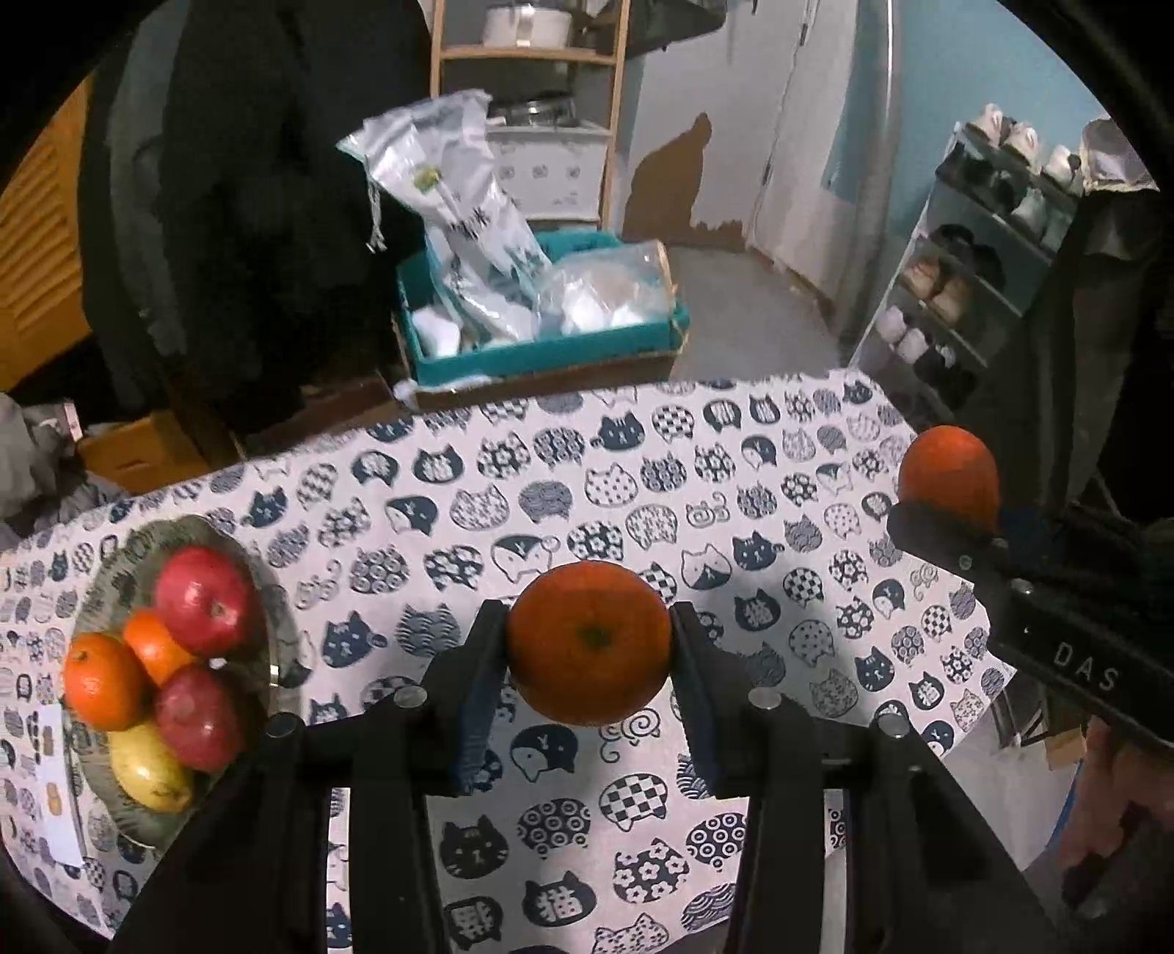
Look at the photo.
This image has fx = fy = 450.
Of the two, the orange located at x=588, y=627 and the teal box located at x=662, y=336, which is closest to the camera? orange
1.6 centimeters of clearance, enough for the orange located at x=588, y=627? no
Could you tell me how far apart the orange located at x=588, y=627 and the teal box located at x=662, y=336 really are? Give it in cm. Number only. 51.0
